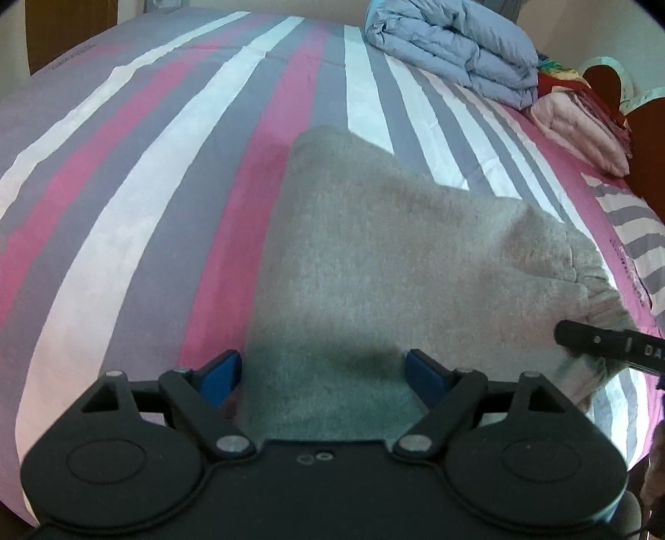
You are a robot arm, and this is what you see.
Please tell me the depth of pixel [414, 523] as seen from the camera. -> The depth is 3.8 centimeters.
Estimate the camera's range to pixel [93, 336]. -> Around 15.2 centimeters.
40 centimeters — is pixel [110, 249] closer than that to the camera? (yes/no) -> yes
